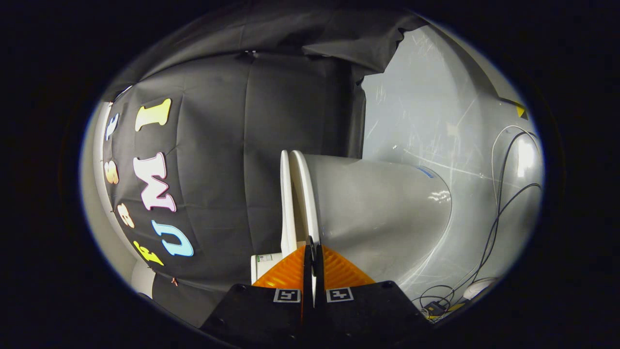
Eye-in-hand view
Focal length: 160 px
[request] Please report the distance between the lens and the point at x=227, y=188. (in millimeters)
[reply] Approximately 663 millimeters.
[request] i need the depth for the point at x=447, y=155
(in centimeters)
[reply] Approximately 31.1 centimeters.
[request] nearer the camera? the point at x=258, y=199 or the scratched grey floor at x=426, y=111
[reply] The scratched grey floor at x=426, y=111 is in front.
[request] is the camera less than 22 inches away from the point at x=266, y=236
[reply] no
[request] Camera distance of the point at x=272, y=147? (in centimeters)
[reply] About 66.7 centimeters.
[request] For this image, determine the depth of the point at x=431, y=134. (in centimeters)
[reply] Somewhere near 35.7 centimeters.
